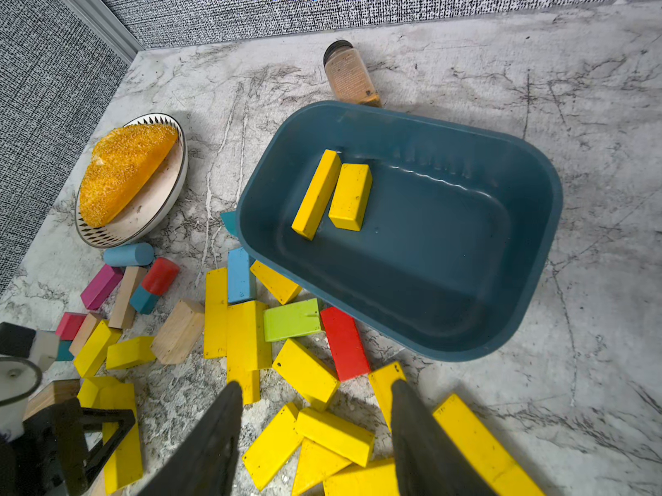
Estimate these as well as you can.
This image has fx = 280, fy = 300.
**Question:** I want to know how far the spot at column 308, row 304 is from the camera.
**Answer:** Measured from the camera, the spot at column 308, row 304 is 0.275 m away.

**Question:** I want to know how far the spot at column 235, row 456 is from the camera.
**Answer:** Measured from the camera, the spot at column 235, row 456 is 0.087 m away.

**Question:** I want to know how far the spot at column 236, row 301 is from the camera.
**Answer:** Measured from the camera, the spot at column 236, row 301 is 0.304 m away.

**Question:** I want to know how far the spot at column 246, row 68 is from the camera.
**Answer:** Measured from the camera, the spot at column 246, row 68 is 0.444 m away.

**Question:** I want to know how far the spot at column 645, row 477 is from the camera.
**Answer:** Measured from the camera, the spot at column 645, row 477 is 0.192 m away.

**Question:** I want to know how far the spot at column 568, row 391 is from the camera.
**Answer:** Measured from the camera, the spot at column 568, row 391 is 0.214 m away.

